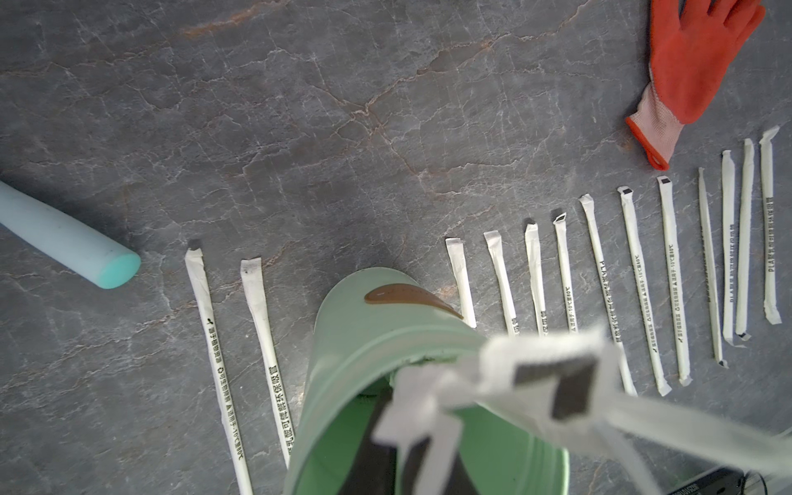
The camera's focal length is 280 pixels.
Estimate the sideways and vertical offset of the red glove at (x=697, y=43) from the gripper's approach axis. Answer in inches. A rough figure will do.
Move 12 inches to the right and 5 inches up.
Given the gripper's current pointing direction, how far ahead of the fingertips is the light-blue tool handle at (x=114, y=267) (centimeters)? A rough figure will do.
Approx. 9 centimeters.
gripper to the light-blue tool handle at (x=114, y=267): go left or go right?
Left, that's it.
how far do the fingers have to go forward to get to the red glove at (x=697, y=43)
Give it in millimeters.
Roughly 283 millimeters.
